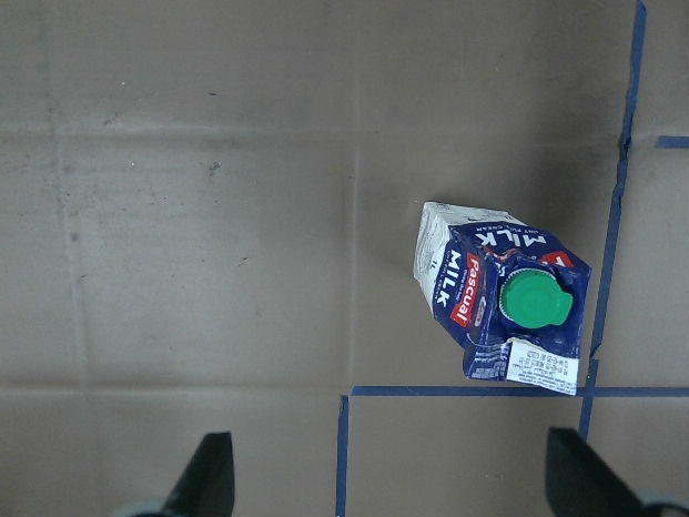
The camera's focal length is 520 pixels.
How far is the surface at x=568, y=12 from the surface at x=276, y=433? 44.7 cm
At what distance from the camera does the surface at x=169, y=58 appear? 41.3 cm
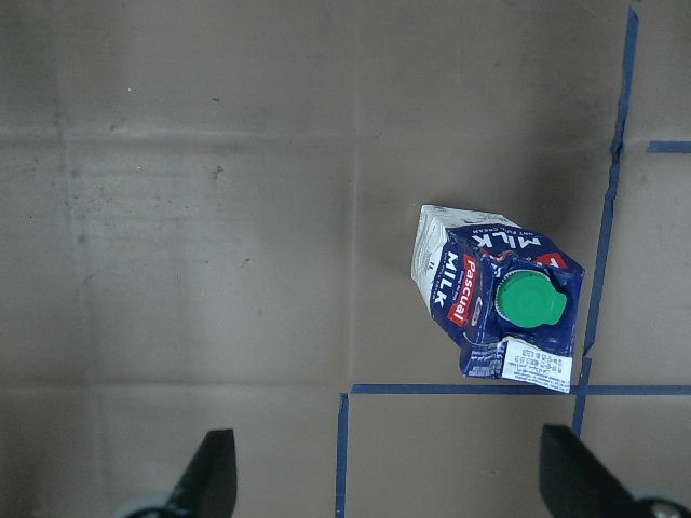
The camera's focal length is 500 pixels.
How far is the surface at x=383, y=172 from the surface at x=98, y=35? 25.9 cm
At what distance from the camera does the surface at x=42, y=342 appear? 46.7 cm
